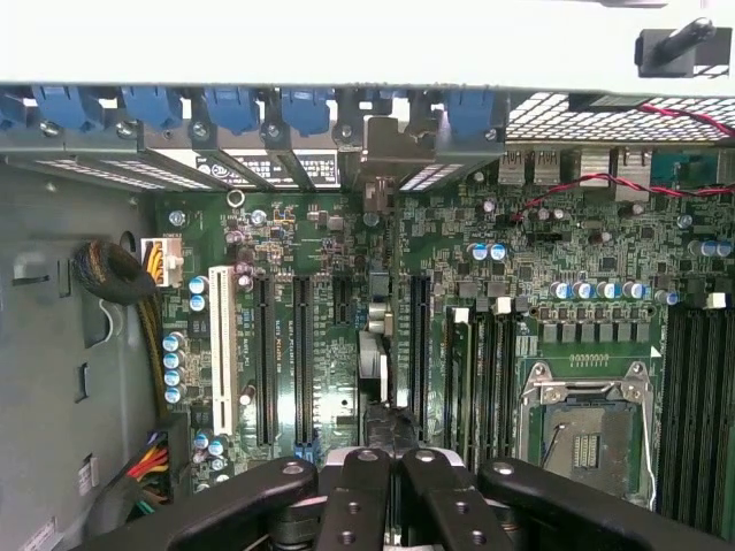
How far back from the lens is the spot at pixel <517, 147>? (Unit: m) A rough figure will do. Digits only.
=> 0.21
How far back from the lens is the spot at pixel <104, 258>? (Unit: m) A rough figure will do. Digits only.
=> 0.18
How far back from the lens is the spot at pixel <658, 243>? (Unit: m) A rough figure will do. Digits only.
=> 0.25
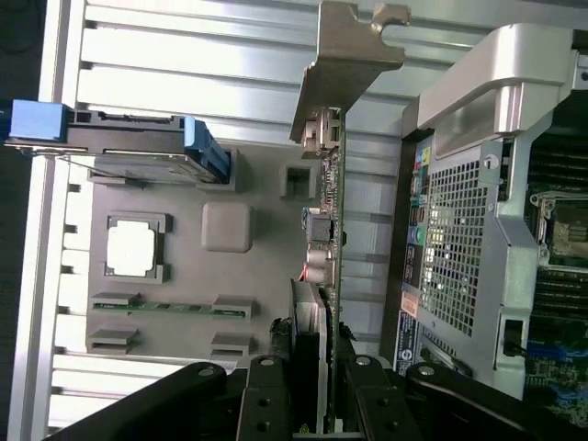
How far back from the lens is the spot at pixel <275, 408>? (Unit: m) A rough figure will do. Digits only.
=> 0.08
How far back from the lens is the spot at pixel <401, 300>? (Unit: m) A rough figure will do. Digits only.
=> 0.34
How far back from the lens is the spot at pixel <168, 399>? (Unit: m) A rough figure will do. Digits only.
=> 0.09
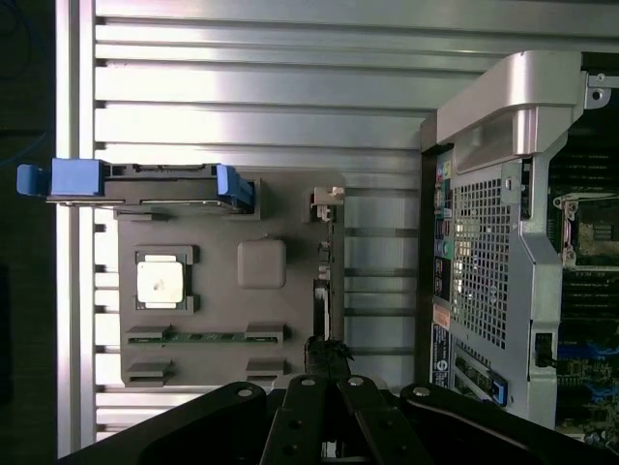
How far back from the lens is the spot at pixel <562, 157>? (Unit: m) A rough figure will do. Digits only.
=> 0.36
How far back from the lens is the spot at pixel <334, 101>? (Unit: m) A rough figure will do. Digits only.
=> 0.37
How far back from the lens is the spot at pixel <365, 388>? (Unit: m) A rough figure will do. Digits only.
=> 0.11
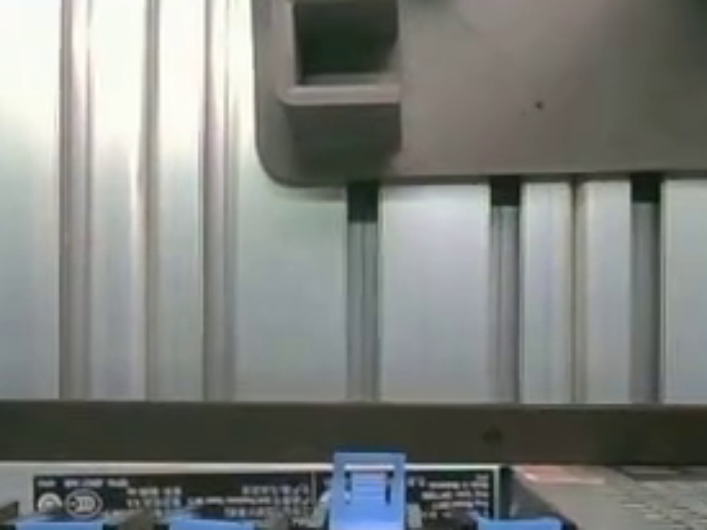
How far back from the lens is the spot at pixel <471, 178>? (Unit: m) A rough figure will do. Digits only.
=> 0.29
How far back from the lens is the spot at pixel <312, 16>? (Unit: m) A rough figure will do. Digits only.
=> 0.26
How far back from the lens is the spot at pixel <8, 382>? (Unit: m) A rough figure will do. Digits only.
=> 0.29
